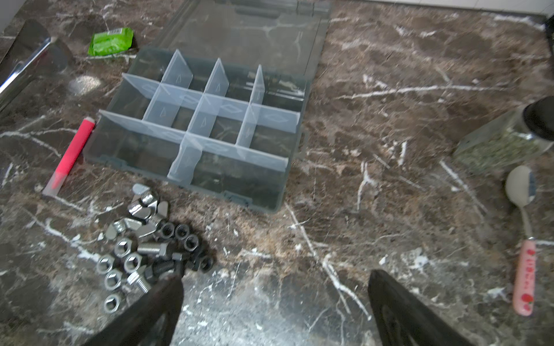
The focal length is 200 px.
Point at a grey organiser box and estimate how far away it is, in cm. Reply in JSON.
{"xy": [209, 140], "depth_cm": 26.3}
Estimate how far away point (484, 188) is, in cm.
27.8
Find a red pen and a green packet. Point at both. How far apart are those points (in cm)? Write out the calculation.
Red pen: at (75, 150), depth: about 33.2 cm
Green packet: at (110, 41), depth: about 38.5 cm
Gap in the image plane: about 20.8 cm
Depth gap = 38.5 - 33.2 = 5.3 cm
Straight-line distance = sqrt(gap in the image plane^2 + depth gap^2) = sqrt(20.8^2 + 5.3^2) = 21.5 cm
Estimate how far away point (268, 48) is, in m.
0.377
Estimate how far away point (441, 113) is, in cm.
31.6
